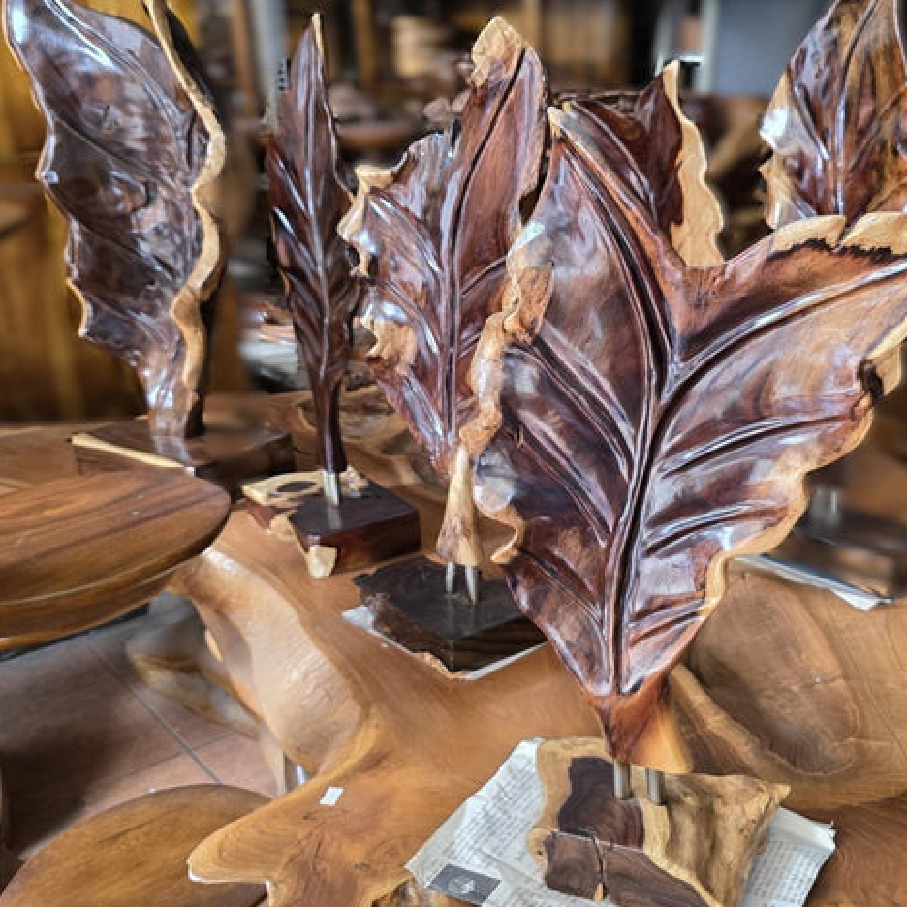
Of the wood slab @ (125, 878) and the wooden base block @ (650, 836), the one sitting further away is the wood slab.
Looking through the camera, the spot at pixel (342, 640) is about 133.9 cm away.
The distance from the camera to the spot at pixel (731, 386) is 86.0 cm.
The camera is separated from the spot at pixel (690, 842) by 97.2 cm.
From the lens, the spot at pixel (469, 595) is about 133.1 cm away.
